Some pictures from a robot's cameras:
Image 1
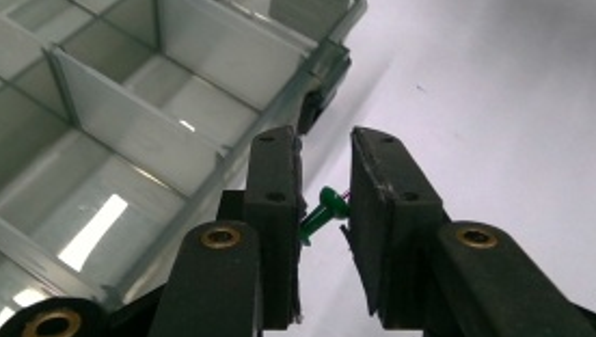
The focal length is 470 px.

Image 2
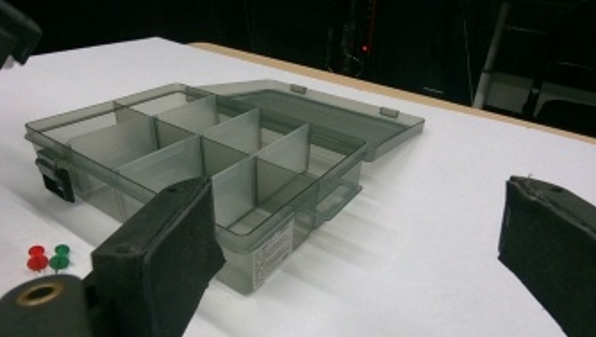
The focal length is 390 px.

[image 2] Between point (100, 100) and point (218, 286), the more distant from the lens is point (100, 100).
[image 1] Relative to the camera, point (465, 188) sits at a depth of 195 millimeters.
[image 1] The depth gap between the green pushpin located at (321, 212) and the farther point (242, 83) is 88 millimeters.
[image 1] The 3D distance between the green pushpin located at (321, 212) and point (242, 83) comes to 101 millimeters.
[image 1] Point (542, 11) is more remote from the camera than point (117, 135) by 112 millimeters.
